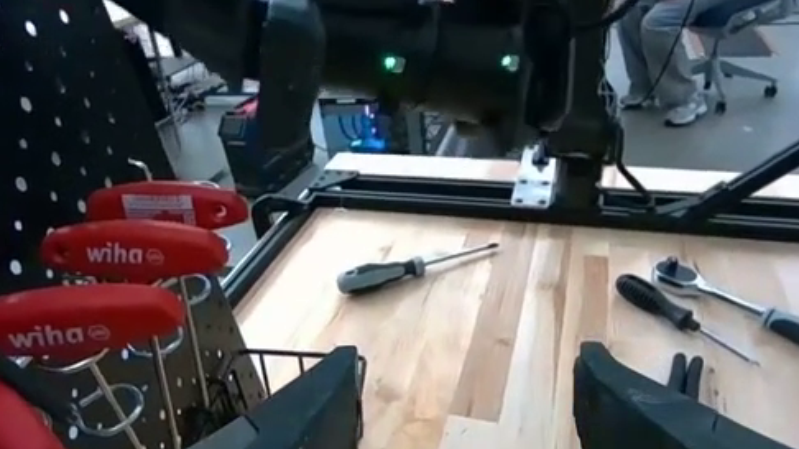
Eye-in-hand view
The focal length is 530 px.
1. Does the TCP fall short of the red handle near (7, 443) after 5 cm along its heading? (yes/no)
No.
2. L/R offset to the red handle near (7, 443) from the tips?
About 12.3 cm to the left.
